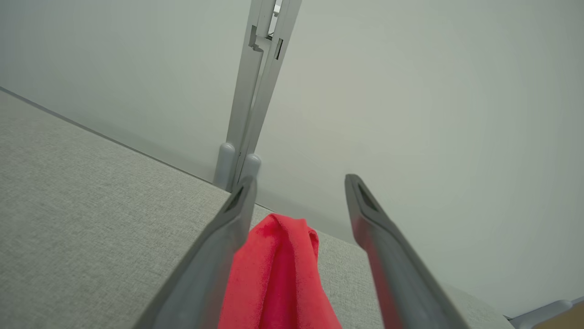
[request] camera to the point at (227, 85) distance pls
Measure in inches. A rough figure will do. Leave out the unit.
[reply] 18
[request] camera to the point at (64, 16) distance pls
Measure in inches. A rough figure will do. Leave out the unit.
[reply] 18
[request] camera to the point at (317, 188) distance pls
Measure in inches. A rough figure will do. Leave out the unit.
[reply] 22
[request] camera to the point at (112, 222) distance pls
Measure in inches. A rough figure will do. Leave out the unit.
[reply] 8
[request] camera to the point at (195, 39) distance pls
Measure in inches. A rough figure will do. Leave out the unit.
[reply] 17
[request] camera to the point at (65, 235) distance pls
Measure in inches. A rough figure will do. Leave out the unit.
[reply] 7
